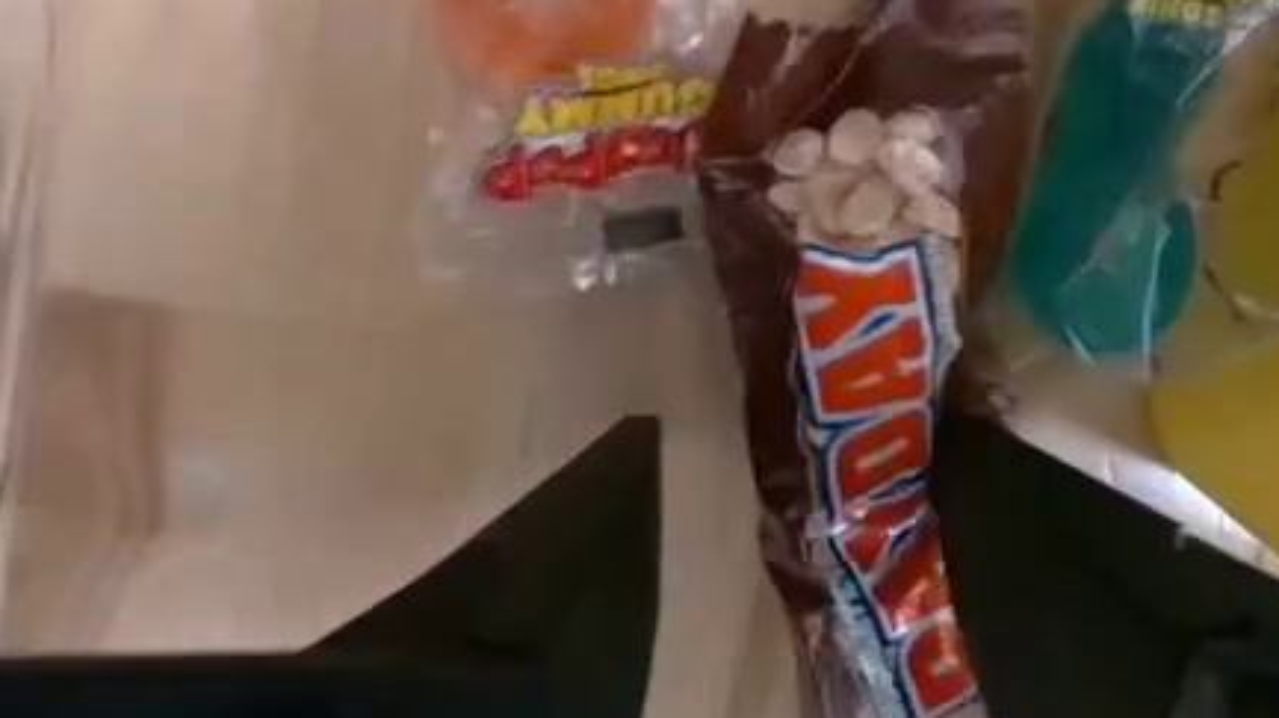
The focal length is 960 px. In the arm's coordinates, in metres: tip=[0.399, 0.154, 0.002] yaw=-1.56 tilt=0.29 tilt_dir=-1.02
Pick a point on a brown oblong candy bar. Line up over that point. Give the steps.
Brown oblong candy bar: at (866, 438)
Where the gripper would land: (813, 453)
Error right in the picture: about 0.000 m
Error up in the picture: about 0.007 m
Picture right, in the arm's axes = (cos(yaw), sin(yaw)) = (cos(-1.56), sin(-1.56)) = (0.011, -1.000)
Picture up, in the arm's axes = (-sin(yaw), cos(yaw)) = (1.000, 0.011)
Move = error right * picture right + error up * picture up = 0.000 * (0.011, -1.000) + 0.007 * (1.000, 0.011) = (0.007, 0.000) m
Target = tip + move = (0.399, 0.154) + (0.007, 0.000) = (0.406, 0.154) m
Length of the move = sqrt(0.007^2 + 0.000^2) = 0.007 m
Lined up before moving (within 0.02 m)? 0.007 < 0.02, so yes
